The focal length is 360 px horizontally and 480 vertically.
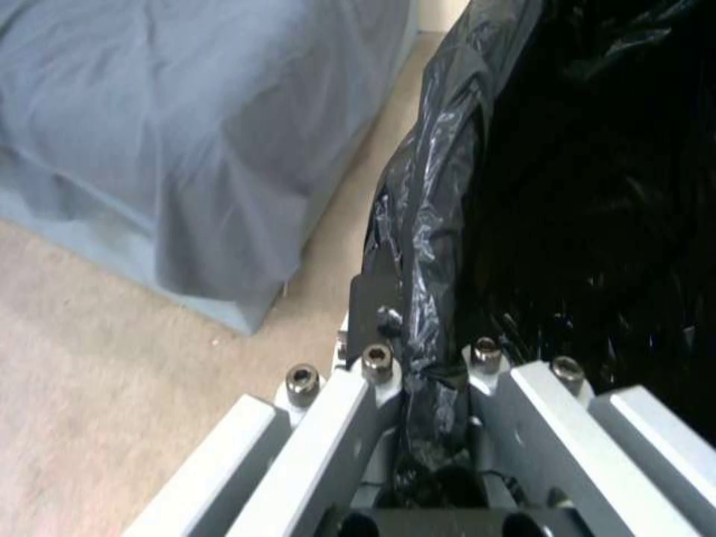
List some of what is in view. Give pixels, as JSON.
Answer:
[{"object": "black bag", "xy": [567, 186]}]

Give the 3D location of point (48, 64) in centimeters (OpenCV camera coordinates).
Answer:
(-40.3, -20.6, 46.7)

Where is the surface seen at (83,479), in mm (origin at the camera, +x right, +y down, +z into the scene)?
(-383, 213, 501)

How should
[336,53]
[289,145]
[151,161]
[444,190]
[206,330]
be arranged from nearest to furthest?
[444,190], [151,161], [289,145], [336,53], [206,330]

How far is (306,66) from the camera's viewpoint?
464 millimetres

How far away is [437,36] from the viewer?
95.4 centimetres

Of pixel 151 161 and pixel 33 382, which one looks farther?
pixel 33 382

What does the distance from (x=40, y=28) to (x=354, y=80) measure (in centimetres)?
49.6

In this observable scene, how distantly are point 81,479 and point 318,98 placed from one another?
1.693 ft

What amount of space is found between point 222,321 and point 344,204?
0.894ft

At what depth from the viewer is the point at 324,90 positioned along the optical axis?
1.675ft

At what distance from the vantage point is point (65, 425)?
54.9cm

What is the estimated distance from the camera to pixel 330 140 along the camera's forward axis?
1.781 feet

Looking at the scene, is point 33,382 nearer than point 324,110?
No

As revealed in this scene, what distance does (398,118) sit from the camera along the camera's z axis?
80.4cm

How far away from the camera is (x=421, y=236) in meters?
0.099

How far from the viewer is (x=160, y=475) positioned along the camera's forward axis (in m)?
0.487

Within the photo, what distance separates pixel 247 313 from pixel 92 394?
0.902 feet
